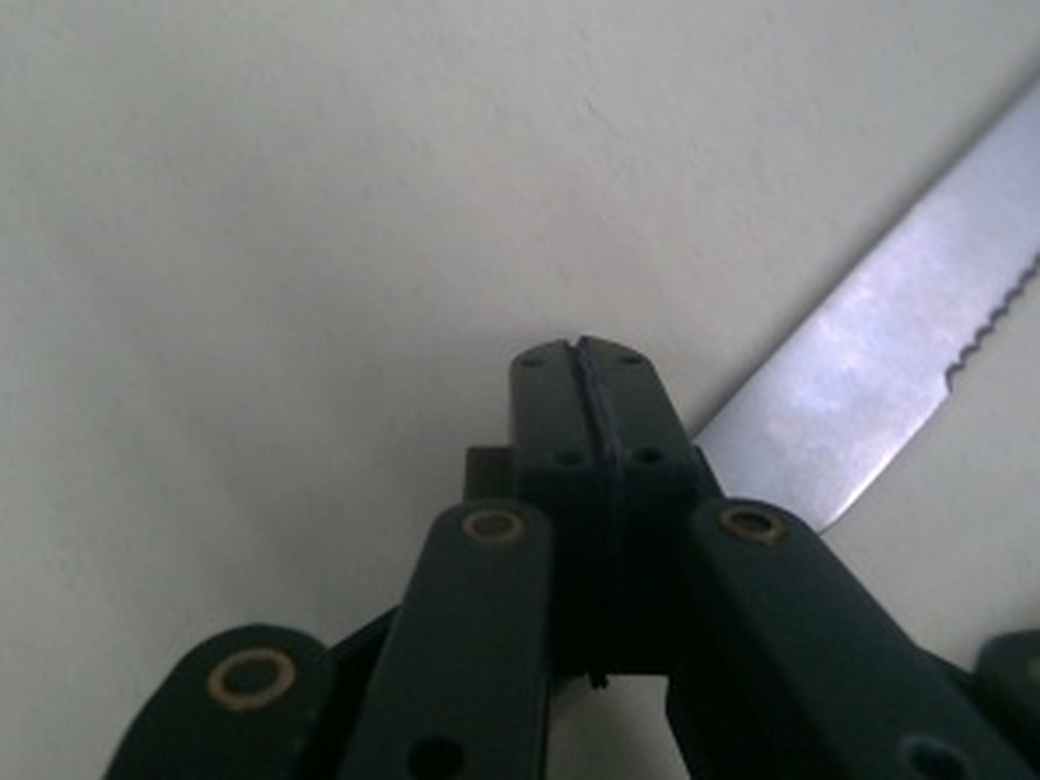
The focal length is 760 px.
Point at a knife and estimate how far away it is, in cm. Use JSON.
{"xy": [842, 396], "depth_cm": 10.7}
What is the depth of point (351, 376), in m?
0.12
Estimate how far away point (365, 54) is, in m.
0.12
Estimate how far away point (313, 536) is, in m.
0.12
